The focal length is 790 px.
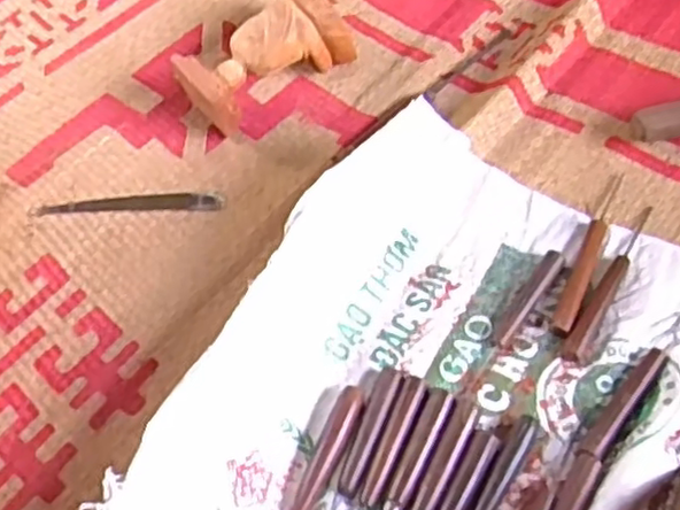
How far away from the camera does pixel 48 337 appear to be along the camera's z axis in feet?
2.403

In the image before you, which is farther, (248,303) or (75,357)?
(75,357)

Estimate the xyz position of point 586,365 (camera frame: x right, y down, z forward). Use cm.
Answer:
(20.2, 9.0, 65.1)

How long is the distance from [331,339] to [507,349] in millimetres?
150

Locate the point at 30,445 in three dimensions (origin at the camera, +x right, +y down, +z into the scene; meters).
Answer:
(-0.258, 0.158, 0.678)

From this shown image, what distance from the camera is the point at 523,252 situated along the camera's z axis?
2.340ft

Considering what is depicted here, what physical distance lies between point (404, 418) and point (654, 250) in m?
0.267

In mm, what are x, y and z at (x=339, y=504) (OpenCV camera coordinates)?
(0, 192, 626)

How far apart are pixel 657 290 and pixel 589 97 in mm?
239

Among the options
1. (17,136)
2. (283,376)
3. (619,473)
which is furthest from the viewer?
(17,136)

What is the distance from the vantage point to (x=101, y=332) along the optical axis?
728 millimetres

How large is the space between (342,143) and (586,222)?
0.830 feet

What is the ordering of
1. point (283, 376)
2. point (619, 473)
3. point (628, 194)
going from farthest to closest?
1. point (628, 194)
2. point (283, 376)
3. point (619, 473)

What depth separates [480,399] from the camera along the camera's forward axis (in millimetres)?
654

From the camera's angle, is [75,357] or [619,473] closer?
[619,473]

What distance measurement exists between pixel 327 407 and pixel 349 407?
0.018m

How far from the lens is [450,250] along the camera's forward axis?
0.724 meters

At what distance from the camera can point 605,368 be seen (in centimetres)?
64.9

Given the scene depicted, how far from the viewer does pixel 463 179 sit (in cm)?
72.2

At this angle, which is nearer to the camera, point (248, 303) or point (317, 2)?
point (248, 303)

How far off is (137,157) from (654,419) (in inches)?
21.74

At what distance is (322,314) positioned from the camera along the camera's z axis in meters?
0.686

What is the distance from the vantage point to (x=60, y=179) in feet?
2.703
